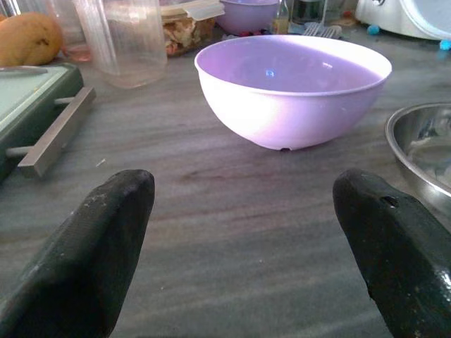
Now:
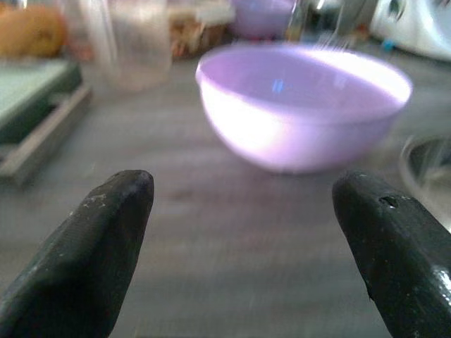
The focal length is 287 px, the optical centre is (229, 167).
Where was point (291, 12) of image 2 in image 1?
[279, 1]
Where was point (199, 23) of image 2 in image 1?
[190, 19]
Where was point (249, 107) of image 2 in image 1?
[245, 91]
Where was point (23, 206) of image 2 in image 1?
[45, 196]
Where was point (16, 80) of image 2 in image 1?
[22, 84]
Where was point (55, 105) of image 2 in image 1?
[60, 106]
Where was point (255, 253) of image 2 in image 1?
[260, 221]
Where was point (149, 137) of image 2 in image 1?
[153, 129]
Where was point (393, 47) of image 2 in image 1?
[380, 30]
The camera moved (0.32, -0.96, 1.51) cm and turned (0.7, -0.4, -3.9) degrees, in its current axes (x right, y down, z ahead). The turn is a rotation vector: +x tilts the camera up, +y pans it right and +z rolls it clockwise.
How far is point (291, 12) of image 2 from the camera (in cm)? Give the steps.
In image 1: (279, 1)
Lens distortion: small
Without the rotation = (279, 1) rotated by (-0.7, 0.4, 3.9) degrees = (292, 9)
Shift in y = 9 - 12 = -3 px, too small to triangulate
Estimated depth ~ 44.9 cm
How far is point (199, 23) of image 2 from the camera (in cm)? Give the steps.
In image 1: (190, 19)
Lens distortion: small
Without the rotation = (190, 19) rotated by (-0.7, 0.4, 3.9) degrees = (202, 21)
Shift in x = 202 - 199 = 3 px, too small to triangulate
Estimated depth ~ 37.5 cm
